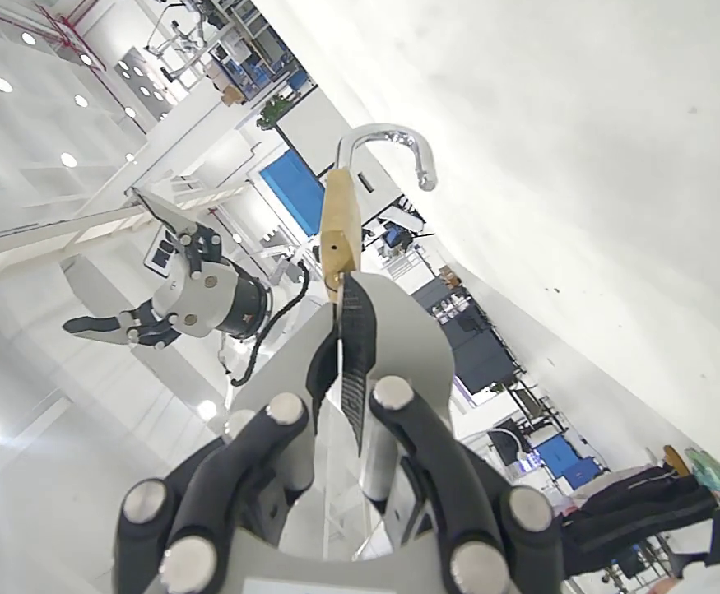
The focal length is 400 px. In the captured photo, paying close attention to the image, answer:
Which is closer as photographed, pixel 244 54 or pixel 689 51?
pixel 689 51

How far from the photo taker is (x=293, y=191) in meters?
2.007

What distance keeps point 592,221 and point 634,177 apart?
1.51 inches

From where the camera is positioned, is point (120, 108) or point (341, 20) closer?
point (341, 20)

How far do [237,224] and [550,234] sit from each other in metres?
7.048

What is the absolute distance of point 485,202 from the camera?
0.235 meters

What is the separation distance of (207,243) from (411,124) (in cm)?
21.2

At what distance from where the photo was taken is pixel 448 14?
11.3 centimetres

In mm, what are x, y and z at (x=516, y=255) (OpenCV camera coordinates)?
(104, -28, 267)

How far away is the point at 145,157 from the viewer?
5405 millimetres

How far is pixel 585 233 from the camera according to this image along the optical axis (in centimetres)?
14.3

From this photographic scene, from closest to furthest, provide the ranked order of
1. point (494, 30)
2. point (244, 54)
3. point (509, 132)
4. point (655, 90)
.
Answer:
point (655, 90) → point (494, 30) → point (509, 132) → point (244, 54)

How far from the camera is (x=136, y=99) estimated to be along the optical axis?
6079 mm

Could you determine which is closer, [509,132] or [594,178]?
[594,178]

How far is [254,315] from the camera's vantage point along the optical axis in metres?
0.388

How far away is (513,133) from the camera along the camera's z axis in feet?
0.443

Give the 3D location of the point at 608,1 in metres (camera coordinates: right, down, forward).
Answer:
(0.042, -0.049, 0.066)

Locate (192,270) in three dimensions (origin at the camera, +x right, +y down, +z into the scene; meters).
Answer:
(-0.145, -0.025, 0.341)

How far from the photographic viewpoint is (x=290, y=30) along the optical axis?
0.410m

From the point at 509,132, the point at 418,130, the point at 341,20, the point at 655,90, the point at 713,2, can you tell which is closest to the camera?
the point at 713,2

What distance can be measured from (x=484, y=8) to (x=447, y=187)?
0.665ft

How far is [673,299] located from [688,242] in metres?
0.035

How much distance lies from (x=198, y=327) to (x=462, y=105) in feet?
0.966
